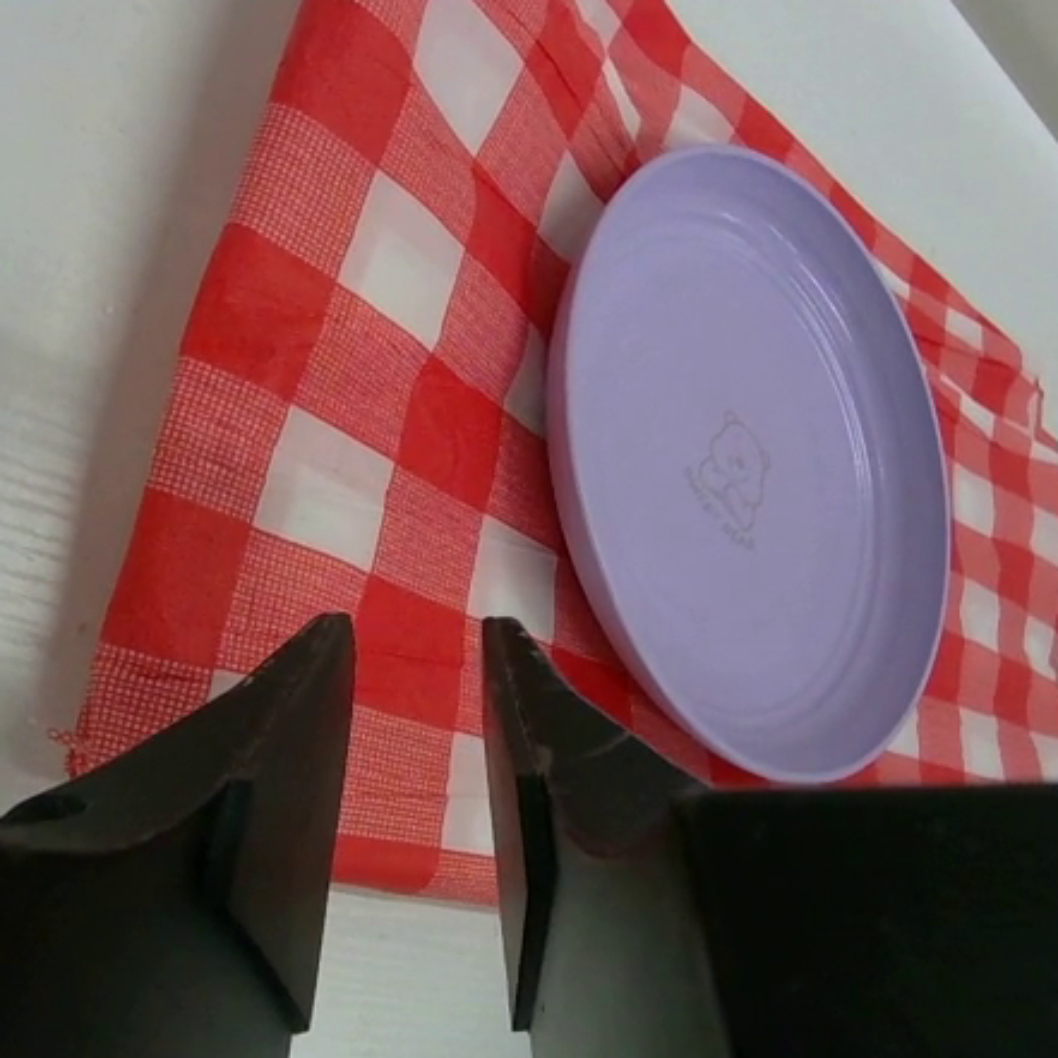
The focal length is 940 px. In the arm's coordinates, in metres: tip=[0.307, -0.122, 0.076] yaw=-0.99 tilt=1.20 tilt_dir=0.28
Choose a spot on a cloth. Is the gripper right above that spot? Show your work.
Cloth: pixel (469, 97)
Going straight down, the gripper lands at: (242, 665)
Gap right in the picture ~ 0.034 m
Gap up in the picture ~ 0.134 m
Picture right, in the arm's axes = (cos(yaw), sin(yaw)) = (cos(-0.99), sin(-0.99)) = (0.549, -0.836)
Picture up, in the arm's axes = (-sin(yaw), cos(yaw)) = (0.836, 0.549)
Move = gap right * picture right + gap up * picture up = 0.034 * (0.549, -0.836) + 0.134 * (0.836, 0.549) = (0.131, 0.045) m
Target = tip + move = (0.307, -0.122) + (0.131, 0.045) = (0.438, -0.077) m
Length of the move = sqrt(0.131**2 + 0.045**2) = 0.139 m
Lined up (within 0.02 m)? 0.139 >= 0.02, so no
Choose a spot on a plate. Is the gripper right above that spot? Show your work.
Plate: pixel (744, 437)
Going straight down, the gripper lands at: (242, 665)
Gap right in the picture ~ 0.171 m
Gap up in the picture ~ 0.082 m
Picture right, in the arm's axes = (cos(yaw), sin(yaw)) = (cos(-0.99), sin(-0.99)) = (0.549, -0.836)
Picture up, in the arm's axes = (-sin(yaw), cos(yaw)) = (0.836, 0.549)
Move = gap right * picture right + gap up * picture up = 0.171 * (0.549, -0.836) + 0.082 * (0.836, 0.549) = (0.162, -0.098) m
Target = tip + move = (0.307, -0.122) + (0.162, -0.098) = (0.469, -0.220) m
Length of the move = sqrt(0.162**2 + (-0.098)**2) = 0.189 m
Lined up (within 0.02 m)? 0.189 >= 0.02, so no
